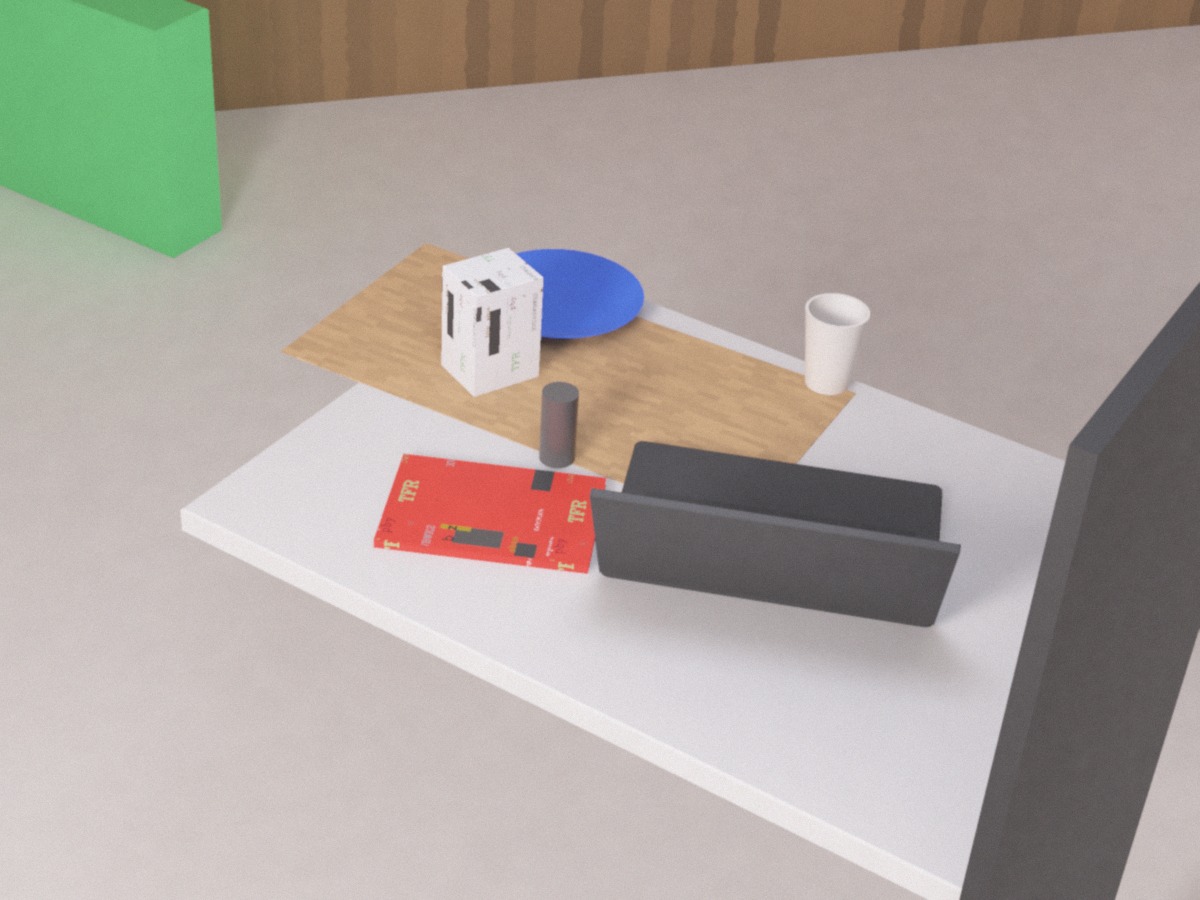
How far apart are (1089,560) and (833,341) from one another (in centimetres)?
70.3

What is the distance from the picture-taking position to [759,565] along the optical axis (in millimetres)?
1743

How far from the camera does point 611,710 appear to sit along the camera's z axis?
170.1 centimetres

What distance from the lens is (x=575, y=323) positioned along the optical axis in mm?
2188

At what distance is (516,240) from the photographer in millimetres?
4008

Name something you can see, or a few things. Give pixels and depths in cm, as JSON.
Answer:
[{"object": "cylinder", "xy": [558, 424], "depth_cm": 194.4}, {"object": "plate", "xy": [583, 292], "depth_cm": 224.1}]

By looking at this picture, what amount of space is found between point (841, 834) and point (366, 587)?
49.5 cm

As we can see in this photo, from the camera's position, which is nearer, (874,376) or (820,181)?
(874,376)

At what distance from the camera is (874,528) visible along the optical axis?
75.01 inches

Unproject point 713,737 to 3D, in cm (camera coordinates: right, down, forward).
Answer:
(9.6, 24.4, 168.2)

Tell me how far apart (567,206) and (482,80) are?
22.60 inches

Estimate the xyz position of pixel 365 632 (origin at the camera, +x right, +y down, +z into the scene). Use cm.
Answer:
(-35.7, 27.8, 302.4)

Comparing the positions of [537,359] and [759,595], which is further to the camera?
[537,359]

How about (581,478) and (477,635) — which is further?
(581,478)

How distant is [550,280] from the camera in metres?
2.258

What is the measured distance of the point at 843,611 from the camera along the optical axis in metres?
1.815

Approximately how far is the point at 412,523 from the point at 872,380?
1926 millimetres

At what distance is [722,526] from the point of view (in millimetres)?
1671
